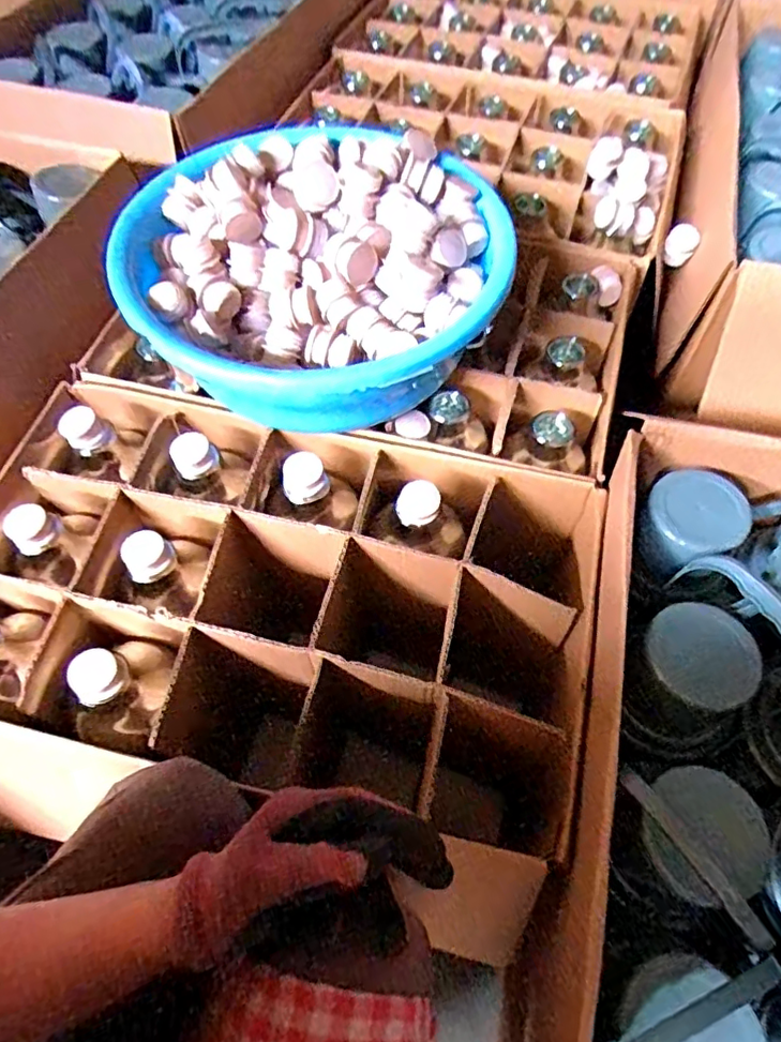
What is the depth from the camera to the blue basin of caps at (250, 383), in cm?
63.5
